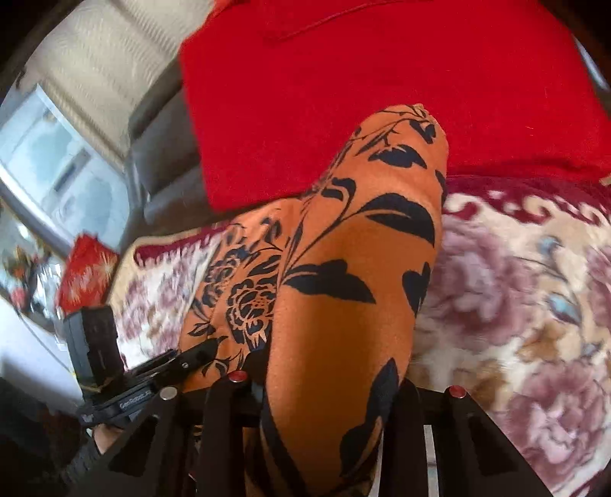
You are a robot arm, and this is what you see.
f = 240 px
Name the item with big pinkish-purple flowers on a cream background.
A blanket
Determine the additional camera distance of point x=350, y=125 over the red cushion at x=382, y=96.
roughly 4.2 cm
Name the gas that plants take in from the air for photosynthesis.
Carbon dioxide
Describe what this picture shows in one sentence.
A black gripper holds up a bunched orange cloth with a black floral pattern, in front of a flowered blanket and a large red fabric item, with another black device at the left.
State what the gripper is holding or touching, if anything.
Orange cloth with black floral print
